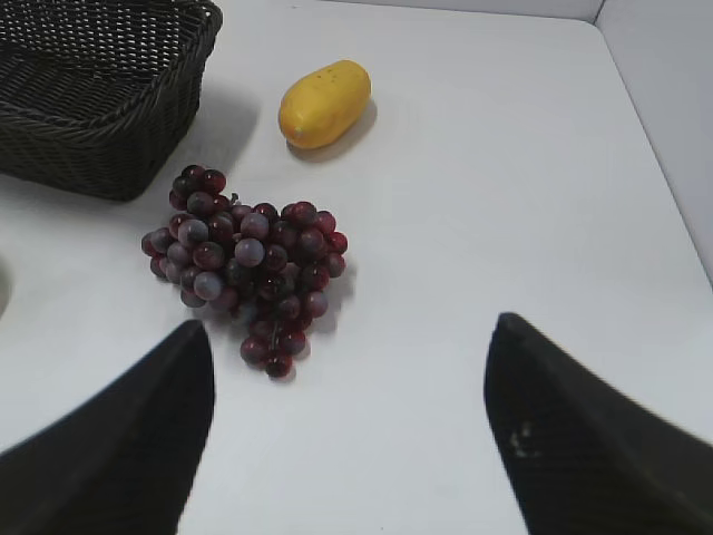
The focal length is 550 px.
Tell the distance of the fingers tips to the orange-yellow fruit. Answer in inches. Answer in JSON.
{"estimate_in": 15.1}

